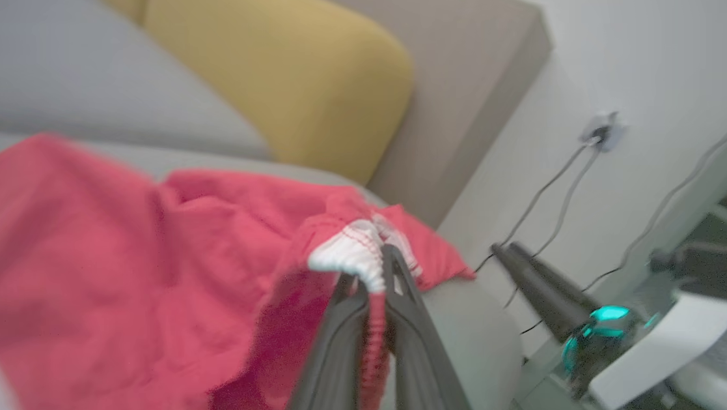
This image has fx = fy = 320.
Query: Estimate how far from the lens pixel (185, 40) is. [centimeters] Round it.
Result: 109 cm
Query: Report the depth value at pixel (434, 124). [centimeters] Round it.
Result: 91 cm
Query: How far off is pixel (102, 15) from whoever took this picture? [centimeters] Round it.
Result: 84 cm
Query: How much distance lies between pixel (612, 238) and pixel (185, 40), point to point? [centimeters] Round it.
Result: 146 cm
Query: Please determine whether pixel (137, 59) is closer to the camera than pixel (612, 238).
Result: Yes
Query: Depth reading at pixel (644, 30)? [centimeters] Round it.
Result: 81 cm
